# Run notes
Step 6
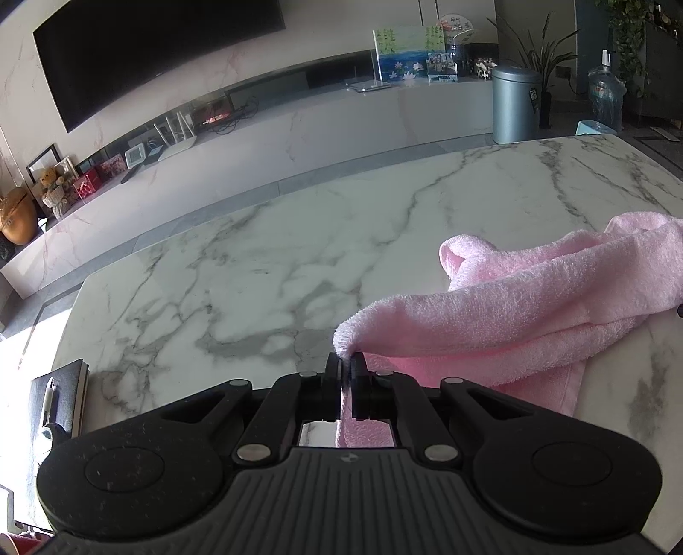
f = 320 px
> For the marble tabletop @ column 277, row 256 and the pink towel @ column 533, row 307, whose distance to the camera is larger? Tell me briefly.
I think the marble tabletop.
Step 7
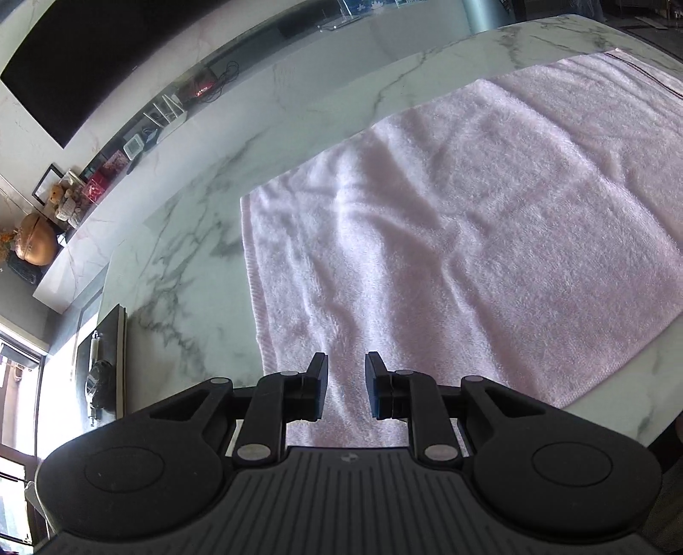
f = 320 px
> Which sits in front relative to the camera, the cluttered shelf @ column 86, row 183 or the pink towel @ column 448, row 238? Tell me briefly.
It looks like the pink towel is nearer.
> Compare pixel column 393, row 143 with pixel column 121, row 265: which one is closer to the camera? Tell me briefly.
Pixel column 393, row 143 is nearer the lens.
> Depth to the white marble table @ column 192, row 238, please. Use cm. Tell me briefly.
Close to 38.7 cm.
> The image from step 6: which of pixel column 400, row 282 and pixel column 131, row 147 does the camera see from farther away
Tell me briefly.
That would be pixel column 131, row 147.
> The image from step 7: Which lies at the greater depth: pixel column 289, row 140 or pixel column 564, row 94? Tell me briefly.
Pixel column 289, row 140 is the more distant one.
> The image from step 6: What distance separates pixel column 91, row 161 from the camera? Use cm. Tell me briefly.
Its depth is about 120.9 cm.
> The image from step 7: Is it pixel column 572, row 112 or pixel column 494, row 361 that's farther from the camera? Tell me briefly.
pixel column 572, row 112
